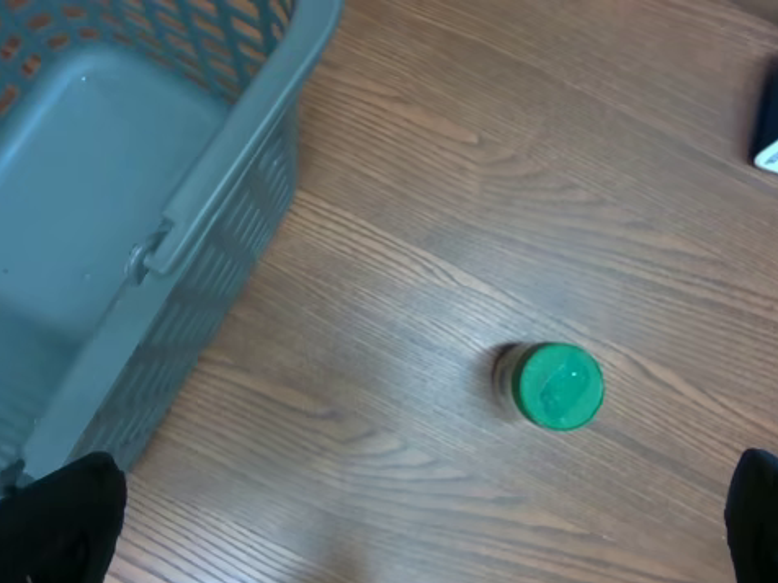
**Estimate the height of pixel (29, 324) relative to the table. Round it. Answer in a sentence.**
It's 0.00 m up.

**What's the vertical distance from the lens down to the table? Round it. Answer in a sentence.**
It's 0.47 m up.

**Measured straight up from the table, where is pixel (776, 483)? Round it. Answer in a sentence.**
It's 0.39 m up.

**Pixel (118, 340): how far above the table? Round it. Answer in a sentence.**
It's 0.26 m up.

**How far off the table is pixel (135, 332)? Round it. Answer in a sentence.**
It's 0.26 m up.

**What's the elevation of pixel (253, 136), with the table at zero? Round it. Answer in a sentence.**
It's 0.26 m up.

